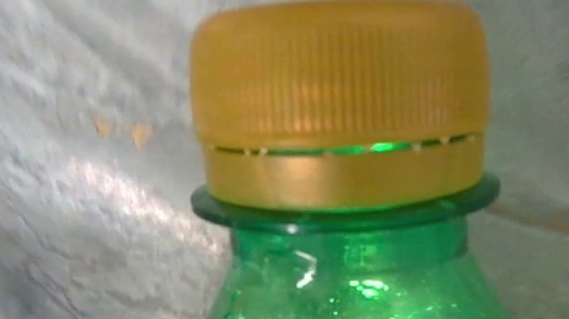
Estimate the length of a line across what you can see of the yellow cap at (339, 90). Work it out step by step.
Real span: about 2.4 cm
Opposite edges: (336, 0), (344, 207)
Apparent span = sqrt((344 - 336)^2 + (207 - 0)^2) = 207 px
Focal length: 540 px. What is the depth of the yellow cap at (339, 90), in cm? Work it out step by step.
Distance = focal length * real span / apparent span = 540 * 2.4 / 207 = 6.3 cm
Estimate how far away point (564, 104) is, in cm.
9.0
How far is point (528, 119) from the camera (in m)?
0.092
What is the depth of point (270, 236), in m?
0.068
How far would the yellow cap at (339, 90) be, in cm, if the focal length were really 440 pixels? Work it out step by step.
Distance = focal length * real span / apparent span = 440 * 2.4 / 207 = 5.1 cm
